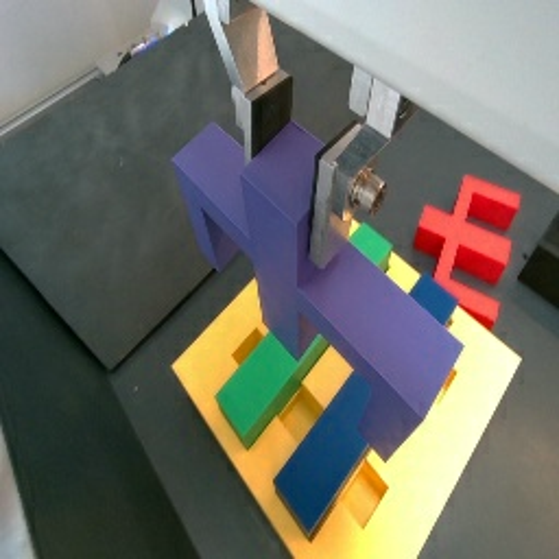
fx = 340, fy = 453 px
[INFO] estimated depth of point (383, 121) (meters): 0.10
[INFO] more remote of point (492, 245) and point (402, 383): point (492, 245)
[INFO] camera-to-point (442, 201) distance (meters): 0.47
